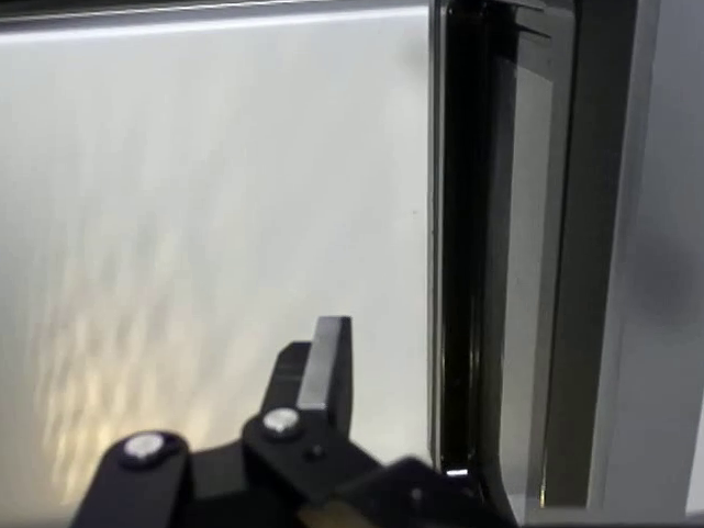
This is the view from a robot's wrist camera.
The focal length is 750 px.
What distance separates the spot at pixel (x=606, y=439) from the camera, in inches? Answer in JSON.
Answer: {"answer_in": 7.1}
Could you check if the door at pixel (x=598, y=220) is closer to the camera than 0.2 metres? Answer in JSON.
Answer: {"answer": true}
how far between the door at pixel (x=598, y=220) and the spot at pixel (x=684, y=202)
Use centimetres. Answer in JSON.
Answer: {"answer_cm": 1.9}
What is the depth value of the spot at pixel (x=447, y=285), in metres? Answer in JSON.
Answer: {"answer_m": 0.394}
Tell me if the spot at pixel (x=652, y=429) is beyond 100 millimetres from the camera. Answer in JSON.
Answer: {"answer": true}
